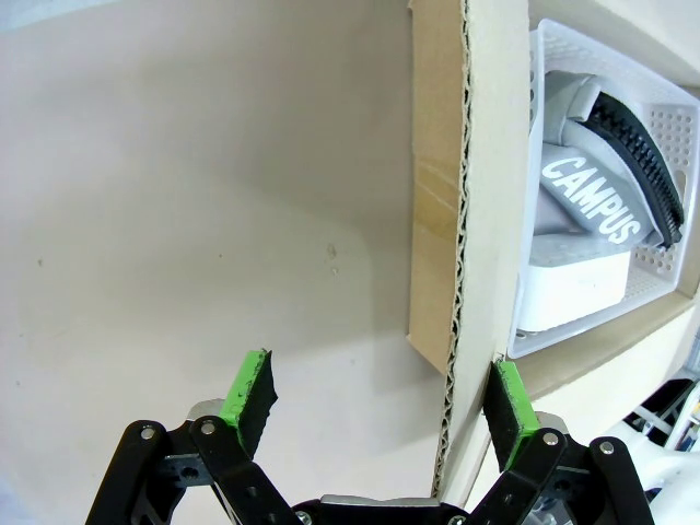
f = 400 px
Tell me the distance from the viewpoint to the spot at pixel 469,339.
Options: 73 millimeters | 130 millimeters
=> 130 millimeters
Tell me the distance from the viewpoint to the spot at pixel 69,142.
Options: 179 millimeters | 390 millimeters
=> 179 millimeters
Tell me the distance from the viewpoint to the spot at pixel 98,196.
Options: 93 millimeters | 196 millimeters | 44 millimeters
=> 196 millimeters
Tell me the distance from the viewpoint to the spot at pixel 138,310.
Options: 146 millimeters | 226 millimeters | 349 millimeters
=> 226 millimeters
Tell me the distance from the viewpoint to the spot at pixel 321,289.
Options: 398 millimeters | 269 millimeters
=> 269 millimeters
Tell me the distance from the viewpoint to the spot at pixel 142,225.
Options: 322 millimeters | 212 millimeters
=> 212 millimeters
